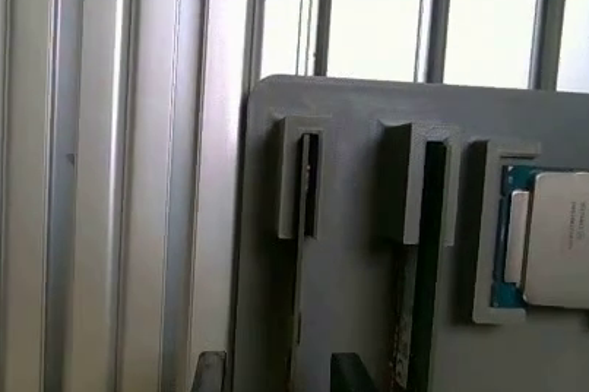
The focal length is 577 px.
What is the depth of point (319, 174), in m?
0.17
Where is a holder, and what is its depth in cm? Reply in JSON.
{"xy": [529, 373], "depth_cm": 19.5}
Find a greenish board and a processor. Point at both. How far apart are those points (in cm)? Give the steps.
Greenish board: pixel (408, 315), depth ≈ 18.0 cm
Processor: pixel (580, 234), depth ≈ 17.7 cm
Difference across the image ≈ 5.9 cm
Depth difference = 18.0 − 17.7 = 0.3 cm
Total distance = √(difference across the image² + depth difference²) = √(5.9² + 0.3²) = 5.9 cm
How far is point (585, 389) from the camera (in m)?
0.20
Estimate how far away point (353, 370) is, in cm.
14.4
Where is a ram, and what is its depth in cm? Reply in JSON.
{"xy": [309, 186], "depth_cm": 16.9}
